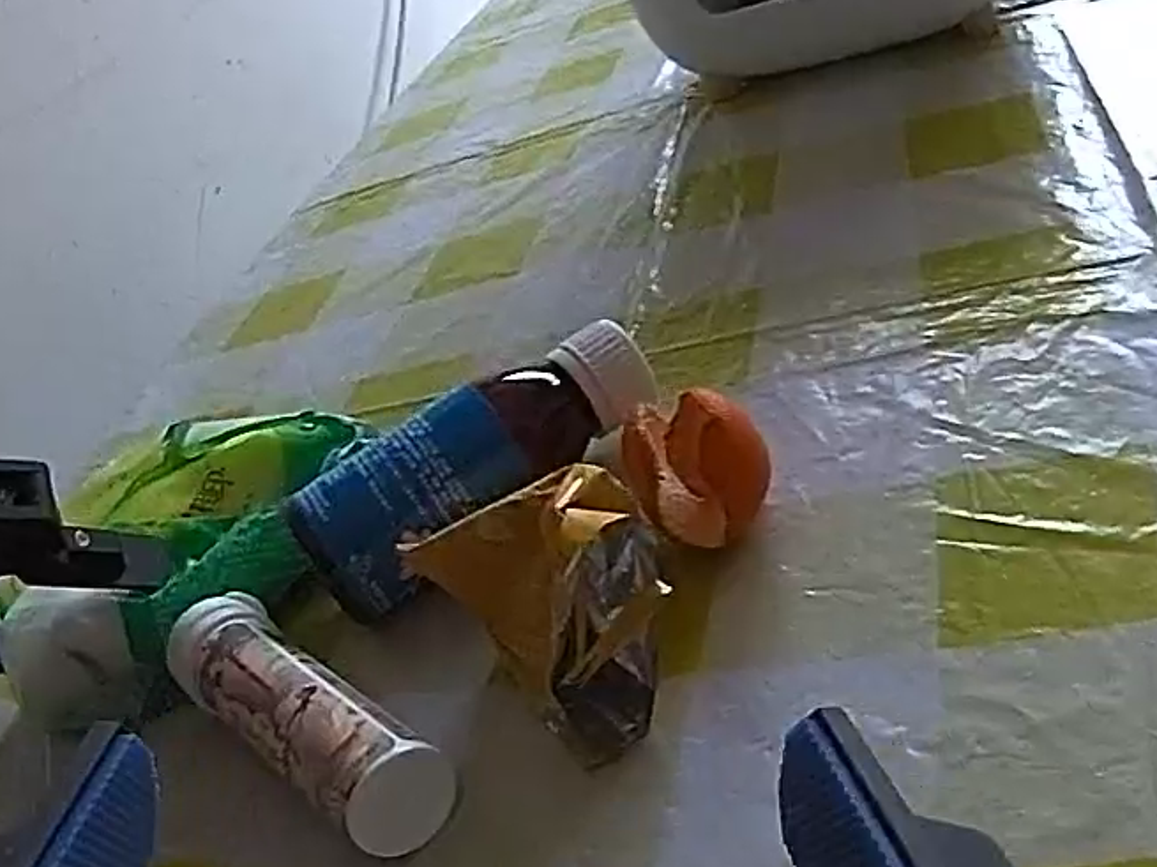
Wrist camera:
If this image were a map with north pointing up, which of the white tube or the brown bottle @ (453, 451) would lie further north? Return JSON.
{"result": "the brown bottle"}
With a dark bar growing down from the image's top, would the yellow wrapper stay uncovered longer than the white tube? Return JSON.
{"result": "no"}
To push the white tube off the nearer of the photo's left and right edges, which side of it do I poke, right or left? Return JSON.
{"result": "right"}
